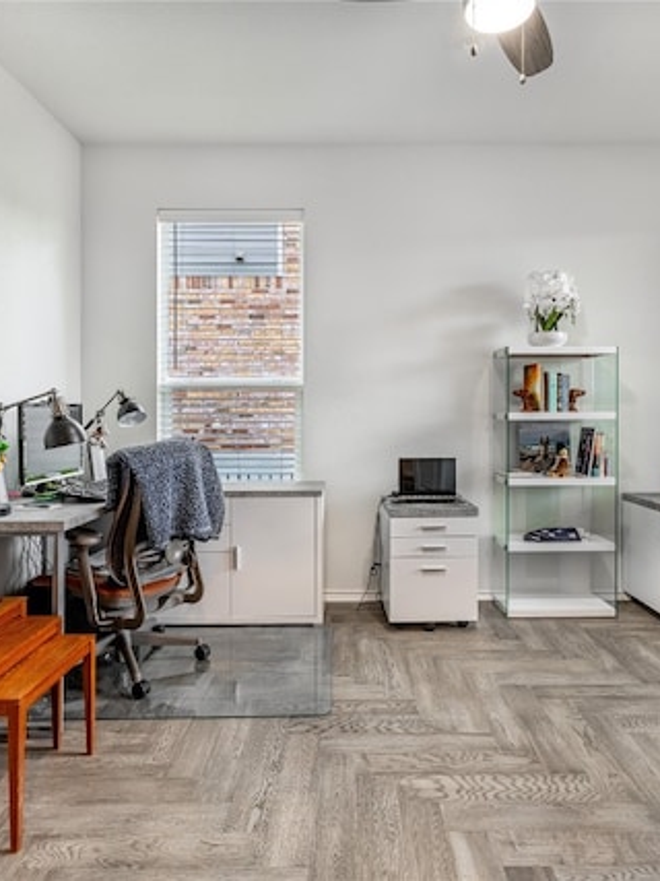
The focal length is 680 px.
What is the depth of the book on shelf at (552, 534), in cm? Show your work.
Opposite edges: (523, 535), (580, 534)
Real size ≈ 32.7 cm
Apparent size = √((580 - 523)² + (535 - 534)²) = 57 px
Depth = focal length × real size / apparent size = 680 × 32.7 / 57 = 390.1 cm
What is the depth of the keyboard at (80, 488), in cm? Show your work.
Opposite edges: (58, 489), (108, 493)
Real size ≈ 22.5 cm
Apparent size = √((108 - 58)² + (493 - 489)²) = 50 px
Depth = focal length × real size / apparent size = 680 × 22.5 / 50 = 306.0 cm
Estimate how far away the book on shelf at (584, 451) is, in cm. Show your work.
Opposite edges: (588, 426), (581, 475)
Real size ≈ 28.0 cm
Apparent size = √((588 - 581)² + (475 - 426)²) = 49 px
Depth = focal length × real size / apparent size = 680 × 28.0 / 49 = 388.6 cm
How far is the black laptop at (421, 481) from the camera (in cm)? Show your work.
Opposite edges: (398, 478), (457, 478)
Real size ≈ 34.2 cm
Apparent size = 457 - 398 = 59 px
Depth = focal length × real size / apparent size = 680 × 34.2 / 59 = 394.2 cm
